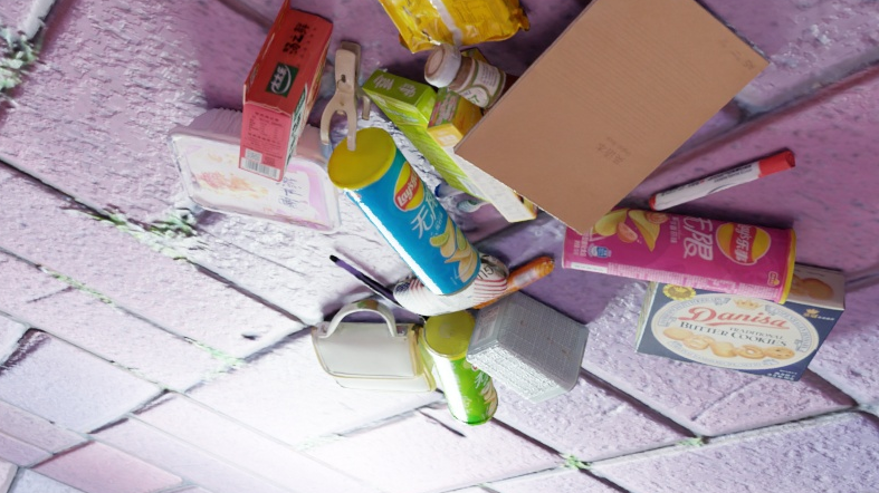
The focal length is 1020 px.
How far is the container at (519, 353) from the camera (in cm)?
121.7
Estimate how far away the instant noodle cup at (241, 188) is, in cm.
105.5
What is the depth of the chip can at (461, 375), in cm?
133.8
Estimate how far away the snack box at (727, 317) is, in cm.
108.4
